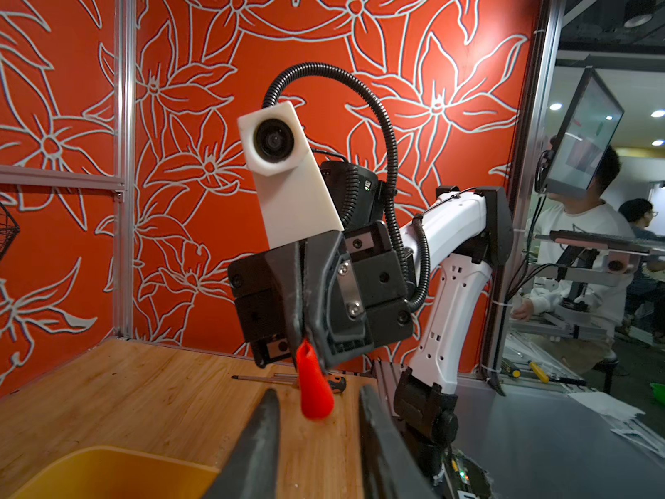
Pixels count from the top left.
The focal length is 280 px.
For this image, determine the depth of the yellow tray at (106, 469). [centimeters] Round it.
around 35 cm
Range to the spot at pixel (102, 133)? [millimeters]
around 666 mm
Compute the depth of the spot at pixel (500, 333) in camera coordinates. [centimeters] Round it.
around 73 cm
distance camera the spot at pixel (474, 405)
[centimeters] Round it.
around 65 cm
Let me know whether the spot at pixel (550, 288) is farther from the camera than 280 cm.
nope
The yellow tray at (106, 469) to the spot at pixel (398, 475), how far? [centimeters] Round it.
around 48 cm
